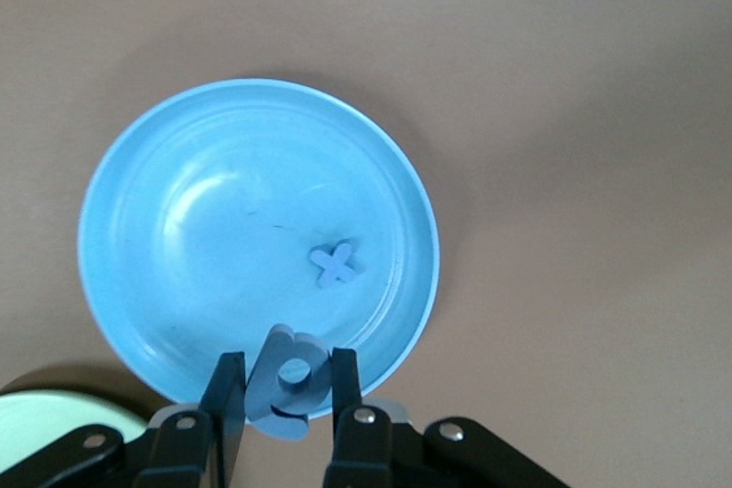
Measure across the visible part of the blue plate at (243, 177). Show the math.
Actual span: about 19.5 cm
Edge pixels: (78, 247), (434, 229)
Span in pixels = sqrt((434 - 78)^2 + (247 - 229)^2) = 356 px
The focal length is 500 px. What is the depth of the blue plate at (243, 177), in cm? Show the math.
Depth = focal length * actual span / span in pixels = 500 * 19.5 / 356 = 27.4 cm
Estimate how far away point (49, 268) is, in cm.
30.8
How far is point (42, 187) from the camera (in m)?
0.298
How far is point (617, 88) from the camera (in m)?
0.275
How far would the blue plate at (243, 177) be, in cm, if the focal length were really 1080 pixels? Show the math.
Depth = focal length * actual span / span in pixels = 1080 * 19.5 / 356 = 59.2 cm
